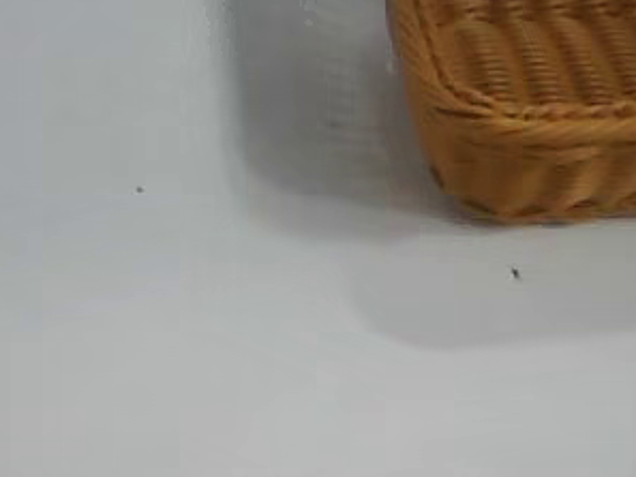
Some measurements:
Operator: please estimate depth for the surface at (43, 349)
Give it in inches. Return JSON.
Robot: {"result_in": 16.8}
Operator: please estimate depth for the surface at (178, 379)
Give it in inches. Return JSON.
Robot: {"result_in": 16.6}
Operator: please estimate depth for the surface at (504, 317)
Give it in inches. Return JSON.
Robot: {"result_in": 17.6}
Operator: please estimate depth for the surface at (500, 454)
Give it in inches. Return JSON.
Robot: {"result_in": 16.0}
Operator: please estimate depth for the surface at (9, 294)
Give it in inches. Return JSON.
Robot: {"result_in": 17.4}
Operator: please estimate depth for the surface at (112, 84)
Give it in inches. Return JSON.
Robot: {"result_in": 20.7}
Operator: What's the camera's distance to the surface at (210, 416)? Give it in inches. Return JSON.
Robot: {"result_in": 16.2}
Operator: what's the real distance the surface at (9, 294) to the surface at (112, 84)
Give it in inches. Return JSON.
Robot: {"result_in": 5.1}
